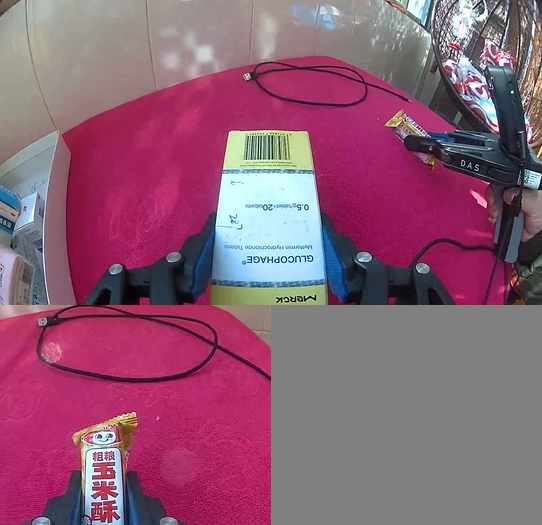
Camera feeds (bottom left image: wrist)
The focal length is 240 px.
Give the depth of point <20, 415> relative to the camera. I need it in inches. Point <20, 415> sits about 7.4 in away.
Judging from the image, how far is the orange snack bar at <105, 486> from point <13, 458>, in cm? That's roughly 9.6 cm.
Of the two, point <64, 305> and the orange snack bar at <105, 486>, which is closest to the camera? Looks like the orange snack bar at <105, 486>.
